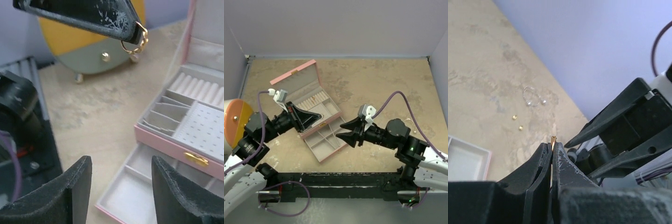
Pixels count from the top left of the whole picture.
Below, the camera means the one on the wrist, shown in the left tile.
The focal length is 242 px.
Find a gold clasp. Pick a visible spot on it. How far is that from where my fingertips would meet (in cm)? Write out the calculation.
Where the fingertips would meet: at (120, 160), depth ≈ 15.0 cm
Gold clasp: at (197, 159), depth ≈ 36.0 cm
Ahead = object depth - fingertip depth = 36.0 - 15.0 = 21.0 cm
Right of the fingertips ≈ 11.2 cm
Down from the fingertips ≈ 2.1 cm
Total distance = √(ahead² + right² + down²) = √(21.0² + 11.2² + 2.1²) = 23.9 cm
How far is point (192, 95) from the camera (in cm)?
44.2
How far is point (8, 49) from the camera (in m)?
0.665
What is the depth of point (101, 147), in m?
0.486
